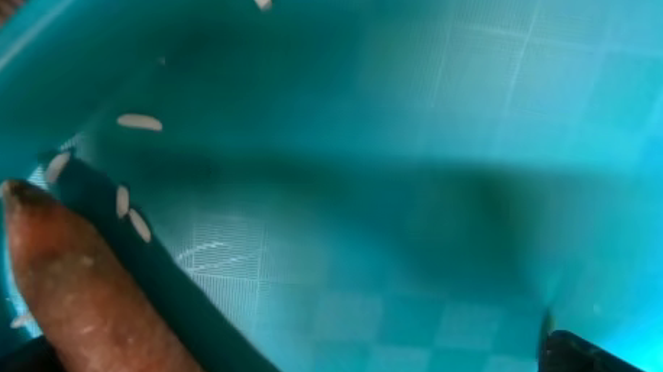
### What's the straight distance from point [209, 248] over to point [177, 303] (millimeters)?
14 millimeters

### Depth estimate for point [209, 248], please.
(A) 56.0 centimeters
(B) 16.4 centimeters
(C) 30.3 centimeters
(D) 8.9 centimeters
D

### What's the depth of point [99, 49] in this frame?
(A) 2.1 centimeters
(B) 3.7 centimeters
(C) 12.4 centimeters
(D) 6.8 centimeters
D

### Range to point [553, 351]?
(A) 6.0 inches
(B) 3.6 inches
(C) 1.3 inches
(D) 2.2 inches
B

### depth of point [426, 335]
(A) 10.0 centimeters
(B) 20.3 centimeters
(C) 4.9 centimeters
A

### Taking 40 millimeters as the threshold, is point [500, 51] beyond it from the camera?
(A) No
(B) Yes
B

